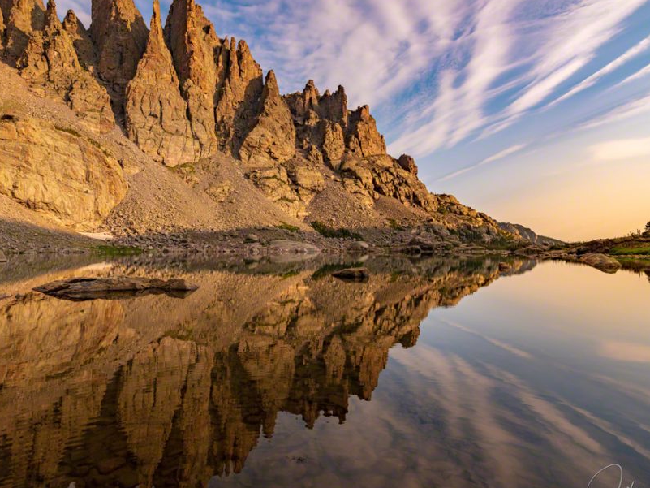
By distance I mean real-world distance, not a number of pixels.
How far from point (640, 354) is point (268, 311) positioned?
1494 centimetres

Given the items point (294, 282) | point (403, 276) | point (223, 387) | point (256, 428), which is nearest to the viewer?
point (256, 428)

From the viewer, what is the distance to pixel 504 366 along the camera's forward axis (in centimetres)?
1166

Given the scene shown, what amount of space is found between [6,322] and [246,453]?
14108 mm

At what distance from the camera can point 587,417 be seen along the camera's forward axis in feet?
26.0

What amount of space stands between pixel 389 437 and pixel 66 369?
28.7ft

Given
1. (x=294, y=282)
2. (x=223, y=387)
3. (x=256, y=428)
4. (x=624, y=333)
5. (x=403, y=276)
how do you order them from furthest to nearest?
1. (x=403, y=276)
2. (x=294, y=282)
3. (x=624, y=333)
4. (x=223, y=387)
5. (x=256, y=428)

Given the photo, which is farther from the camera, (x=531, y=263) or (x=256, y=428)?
(x=531, y=263)

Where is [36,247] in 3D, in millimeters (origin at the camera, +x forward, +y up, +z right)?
(64439, -610, -50668)

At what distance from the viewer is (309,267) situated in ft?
175

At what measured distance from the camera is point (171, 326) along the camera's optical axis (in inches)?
600

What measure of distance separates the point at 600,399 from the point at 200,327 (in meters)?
13.0

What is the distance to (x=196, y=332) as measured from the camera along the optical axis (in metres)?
14.6

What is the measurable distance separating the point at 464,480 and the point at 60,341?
42.6ft

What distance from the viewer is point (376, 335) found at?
1513 cm

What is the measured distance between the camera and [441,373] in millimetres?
10975

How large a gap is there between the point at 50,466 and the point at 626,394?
1172cm

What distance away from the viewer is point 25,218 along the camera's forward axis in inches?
2745

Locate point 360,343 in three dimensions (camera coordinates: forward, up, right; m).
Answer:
(13.87, -3.62, 1.26)

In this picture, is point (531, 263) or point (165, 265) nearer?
point (165, 265)

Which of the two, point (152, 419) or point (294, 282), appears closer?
point (152, 419)

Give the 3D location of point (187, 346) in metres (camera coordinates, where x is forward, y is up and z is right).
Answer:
(12.67, -3.45, -4.65)

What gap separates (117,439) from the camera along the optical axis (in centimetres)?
652
